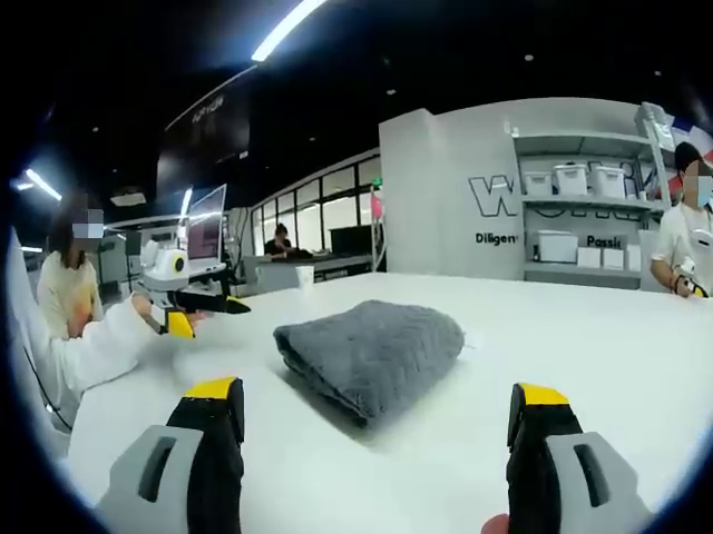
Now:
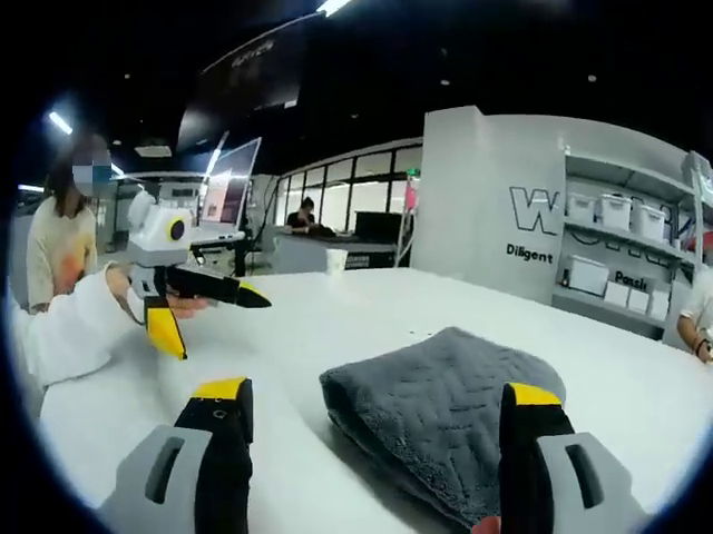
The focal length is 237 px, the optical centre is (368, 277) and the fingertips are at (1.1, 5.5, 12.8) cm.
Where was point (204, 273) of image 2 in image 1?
[201, 293]
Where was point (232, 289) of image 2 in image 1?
[222, 302]
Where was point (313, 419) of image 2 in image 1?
[280, 371]
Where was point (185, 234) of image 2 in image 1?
[185, 267]
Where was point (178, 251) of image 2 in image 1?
[182, 280]
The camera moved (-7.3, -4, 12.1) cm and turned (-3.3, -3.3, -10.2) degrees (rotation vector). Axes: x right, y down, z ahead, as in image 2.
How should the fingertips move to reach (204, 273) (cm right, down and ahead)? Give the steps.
Same point in image 1: (201, 293)
Lens distortion: too large to triangulate
Depth by eye ~ 24.0 cm
Right of the camera ~ -20.2 cm
Down from the camera ~ -0.5 cm
Offset = (right, down, depth) - fingertips = (-20.2, -0.5, 24.0) - (1.1, 5.5, 12.8) = (-21.3, -6.0, 11.2) cm
Is that point where the fingertips would close? no
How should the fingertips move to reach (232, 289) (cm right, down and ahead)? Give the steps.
Same point in image 1: (222, 302)
Lens distortion: too large to triangulate
Depth by eye ~ 25.8 cm
Right of the camera ~ -16.9 cm
Down from the camera ~ 1.5 cm
Offset = (right, down, depth) - fingertips = (-16.9, 1.5, 25.8) - (1.1, 5.5, 12.8) = (-18.0, -4.0, 13.0) cm
Is that point where the fingertips would close? no
